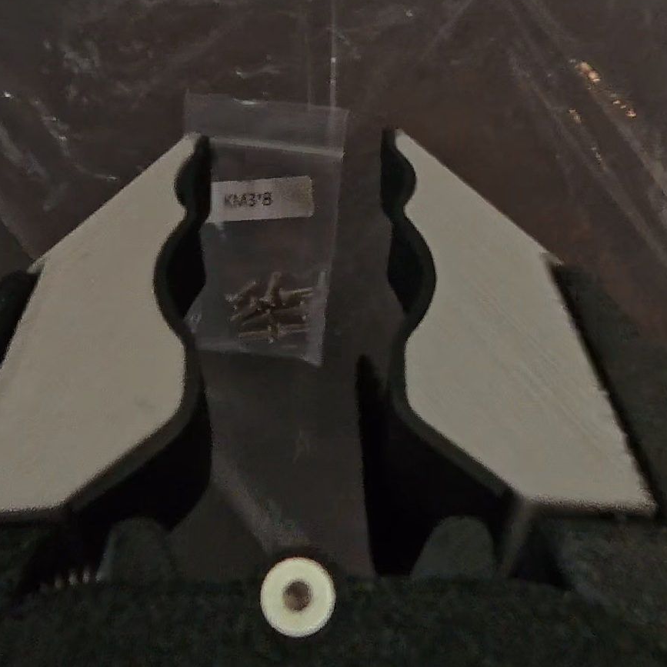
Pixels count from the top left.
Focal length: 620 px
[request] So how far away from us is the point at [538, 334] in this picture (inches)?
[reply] It's about 3.3 inches away.
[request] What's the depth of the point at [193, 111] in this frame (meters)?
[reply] The depth is 0.147 meters.
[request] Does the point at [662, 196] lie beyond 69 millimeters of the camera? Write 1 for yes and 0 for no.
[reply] 1
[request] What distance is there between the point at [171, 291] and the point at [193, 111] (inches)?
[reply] Best guess: 2.9 inches.
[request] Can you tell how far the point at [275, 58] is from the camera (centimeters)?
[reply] 14.6 centimeters or so.
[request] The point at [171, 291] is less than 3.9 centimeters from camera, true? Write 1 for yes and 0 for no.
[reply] 0
